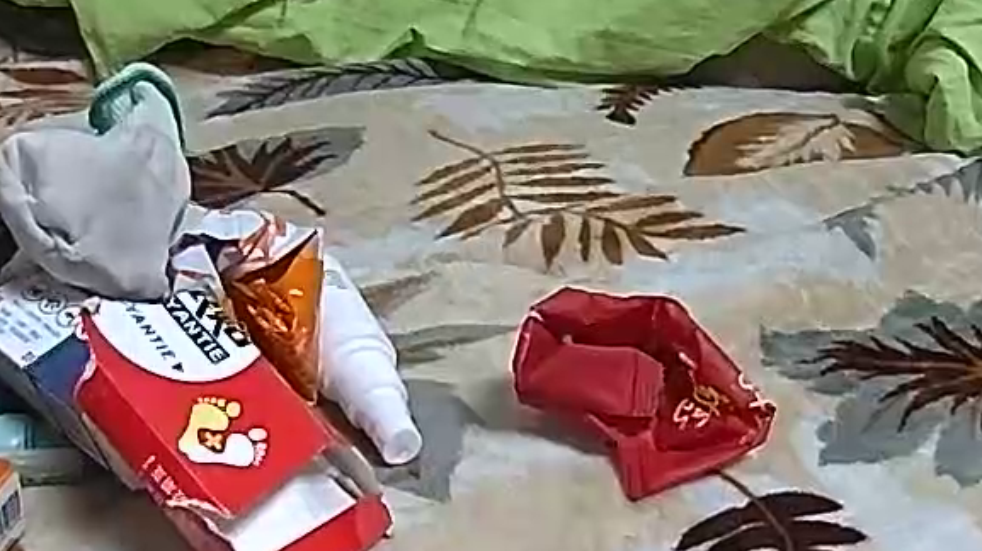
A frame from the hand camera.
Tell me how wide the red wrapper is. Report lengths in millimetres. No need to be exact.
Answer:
49
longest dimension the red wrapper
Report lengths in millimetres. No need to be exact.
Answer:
78
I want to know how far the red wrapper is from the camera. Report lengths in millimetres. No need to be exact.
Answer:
337
